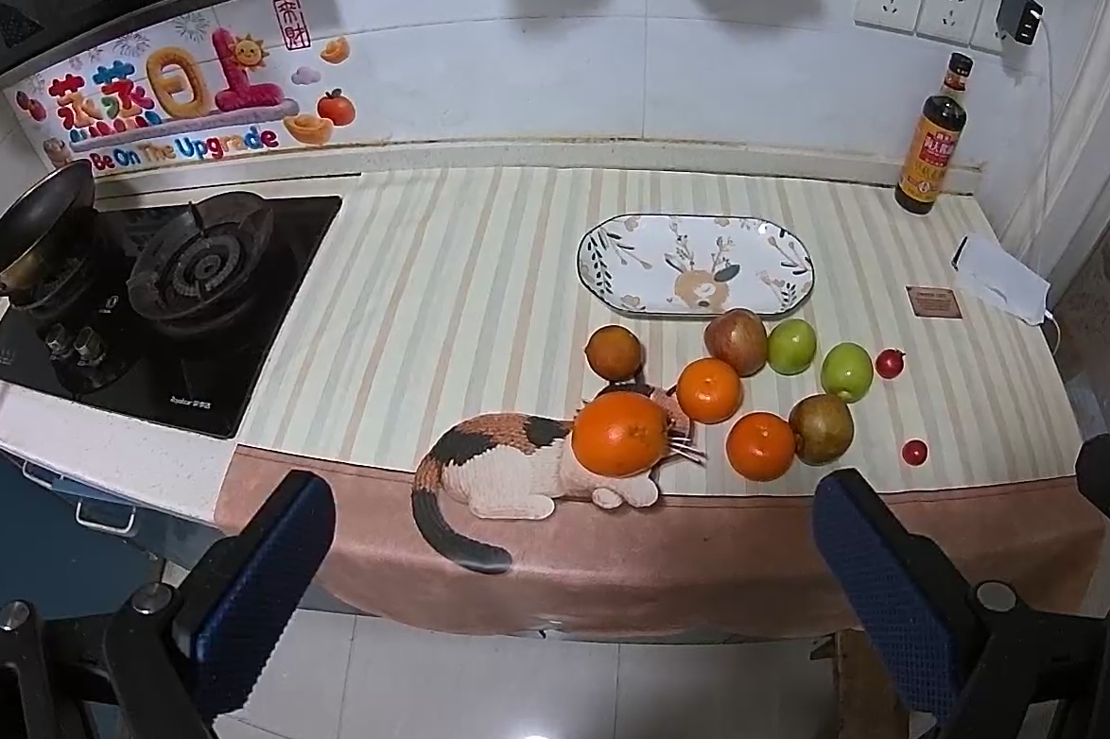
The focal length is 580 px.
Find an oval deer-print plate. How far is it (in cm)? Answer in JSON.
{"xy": [644, 265], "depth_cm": 67.1}
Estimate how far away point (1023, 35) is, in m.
0.496
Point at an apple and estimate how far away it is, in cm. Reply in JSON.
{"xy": [849, 368], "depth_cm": 52.3}
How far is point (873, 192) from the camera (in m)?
0.757
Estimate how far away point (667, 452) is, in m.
0.526
